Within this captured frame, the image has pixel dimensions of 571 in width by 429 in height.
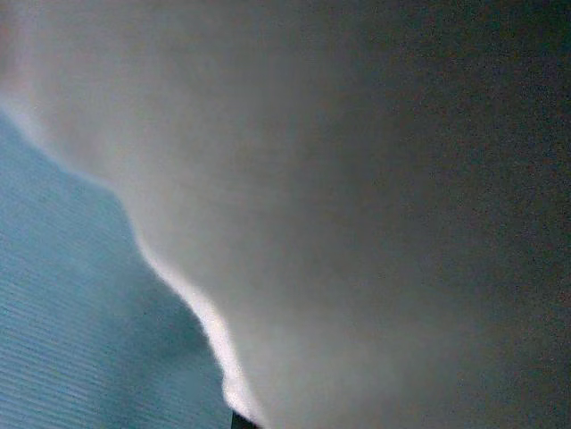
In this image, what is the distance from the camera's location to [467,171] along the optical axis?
0.09m

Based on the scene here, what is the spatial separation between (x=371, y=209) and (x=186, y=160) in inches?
2.43

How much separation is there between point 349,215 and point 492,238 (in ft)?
0.14

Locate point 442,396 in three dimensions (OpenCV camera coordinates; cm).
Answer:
(3.4, 4.0, 7.9)

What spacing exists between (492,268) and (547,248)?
11mm

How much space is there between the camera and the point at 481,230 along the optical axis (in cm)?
8.4

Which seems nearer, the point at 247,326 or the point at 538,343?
the point at 538,343

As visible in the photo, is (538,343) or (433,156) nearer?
(538,343)

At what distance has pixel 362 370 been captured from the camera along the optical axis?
8.6cm

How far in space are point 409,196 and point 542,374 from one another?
51mm

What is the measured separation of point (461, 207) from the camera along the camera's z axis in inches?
3.53

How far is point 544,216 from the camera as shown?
0.254ft

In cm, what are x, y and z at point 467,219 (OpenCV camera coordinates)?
(4.3, 0.1, 8.7)

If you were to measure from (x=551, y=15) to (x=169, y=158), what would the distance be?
12.7 centimetres

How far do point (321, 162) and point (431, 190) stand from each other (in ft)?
0.14

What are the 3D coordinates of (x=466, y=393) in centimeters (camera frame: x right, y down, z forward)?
(3.9, 3.9, 7.9)

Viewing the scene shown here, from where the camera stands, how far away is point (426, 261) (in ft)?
0.28

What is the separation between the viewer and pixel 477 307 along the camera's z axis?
7.9 cm

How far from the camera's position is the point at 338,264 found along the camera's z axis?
4.03 inches

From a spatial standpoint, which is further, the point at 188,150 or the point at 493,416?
the point at 188,150

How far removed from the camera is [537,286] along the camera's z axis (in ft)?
0.24
